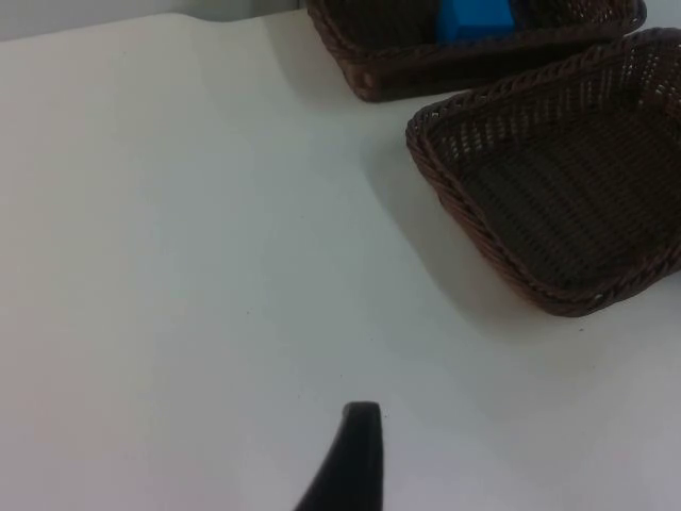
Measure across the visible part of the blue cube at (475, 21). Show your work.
Real size: about 6.5 cm
Edge pixels: (437, 21), (513, 21)
Apparent size = 513 - 437 = 76 px
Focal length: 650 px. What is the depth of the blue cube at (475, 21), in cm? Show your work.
Distance = focal length * real size / apparent size = 650 * 6.5 / 76 = 55.6 cm
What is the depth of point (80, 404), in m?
0.410
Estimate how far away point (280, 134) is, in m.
0.548
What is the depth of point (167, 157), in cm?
52.5
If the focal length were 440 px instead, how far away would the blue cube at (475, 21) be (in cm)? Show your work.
Distance = focal length * real size / apparent size = 440 * 6.5 / 76 = 37.6 cm
